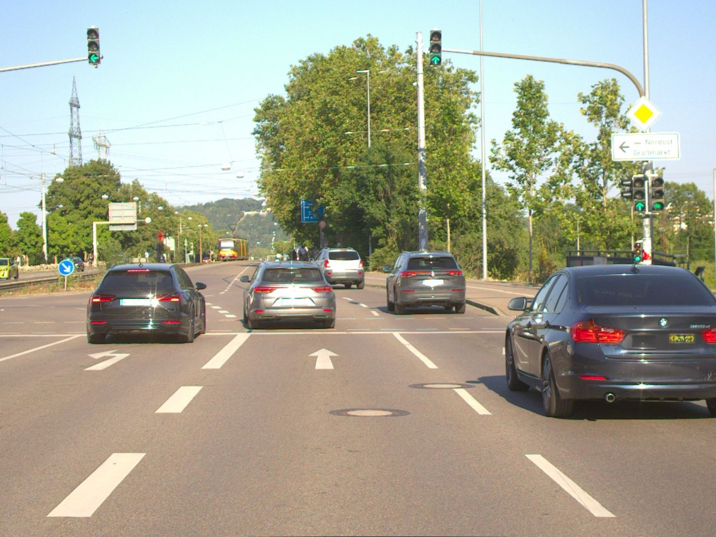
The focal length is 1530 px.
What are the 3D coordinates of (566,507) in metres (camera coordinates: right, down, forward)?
(1.27, 1.45, 9.33)

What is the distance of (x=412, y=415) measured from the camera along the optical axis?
588 inches

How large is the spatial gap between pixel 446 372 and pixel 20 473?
33.6 feet

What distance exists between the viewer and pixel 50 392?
17.2 m

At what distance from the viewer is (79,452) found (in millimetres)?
12065

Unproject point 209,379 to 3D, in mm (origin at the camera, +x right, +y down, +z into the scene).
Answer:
(-1850, 1373, 19061)

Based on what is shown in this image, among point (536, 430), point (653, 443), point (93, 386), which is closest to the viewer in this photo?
point (653, 443)

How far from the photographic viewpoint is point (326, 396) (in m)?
16.8

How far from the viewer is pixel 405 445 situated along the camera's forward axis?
40.5 ft

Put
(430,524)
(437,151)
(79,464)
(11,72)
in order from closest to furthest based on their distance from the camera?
(430,524) → (79,464) → (11,72) → (437,151)

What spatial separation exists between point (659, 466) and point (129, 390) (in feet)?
26.0

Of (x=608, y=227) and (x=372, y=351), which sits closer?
(x=372, y=351)

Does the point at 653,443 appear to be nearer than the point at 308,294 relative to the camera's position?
Yes

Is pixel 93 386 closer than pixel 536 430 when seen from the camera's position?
No

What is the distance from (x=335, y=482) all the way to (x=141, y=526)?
1.94m

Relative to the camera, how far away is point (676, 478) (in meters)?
10.6

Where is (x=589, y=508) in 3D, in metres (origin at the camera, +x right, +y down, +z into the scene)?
(1.41, 1.45, 9.34)

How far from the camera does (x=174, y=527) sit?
8.66 metres

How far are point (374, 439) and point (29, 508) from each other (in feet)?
14.0

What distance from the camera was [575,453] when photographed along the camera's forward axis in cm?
1196

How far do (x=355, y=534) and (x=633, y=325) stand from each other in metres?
5.12

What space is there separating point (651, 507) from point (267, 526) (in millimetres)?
2417

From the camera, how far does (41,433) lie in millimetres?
13281
